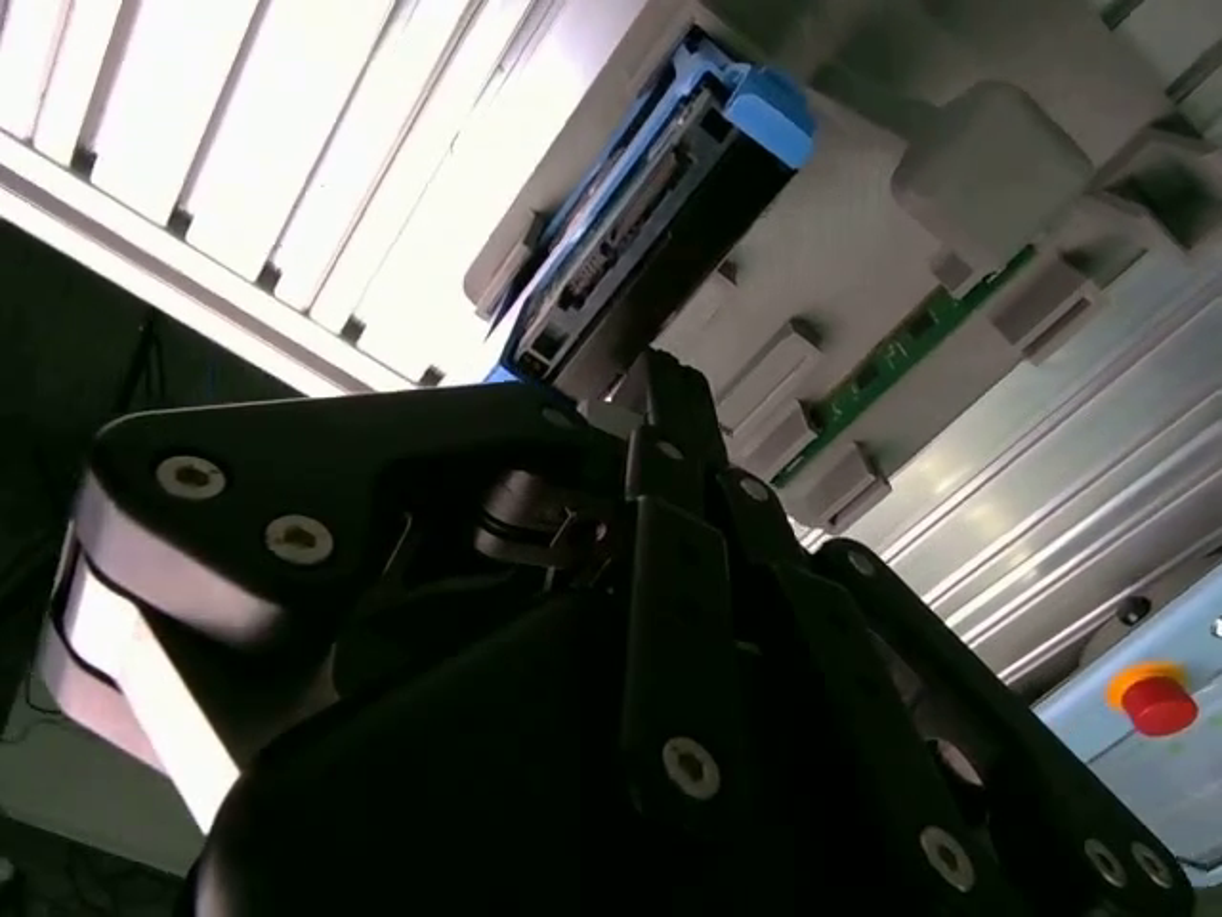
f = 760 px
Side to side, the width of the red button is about 2.7 centimetres.
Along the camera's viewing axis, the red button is 35.3 centimetres out.
